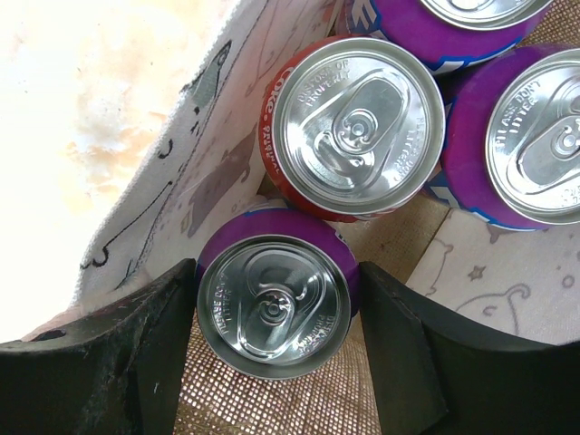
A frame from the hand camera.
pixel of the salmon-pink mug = can't see any salmon-pink mug
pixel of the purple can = (272, 304)
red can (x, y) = (359, 128)
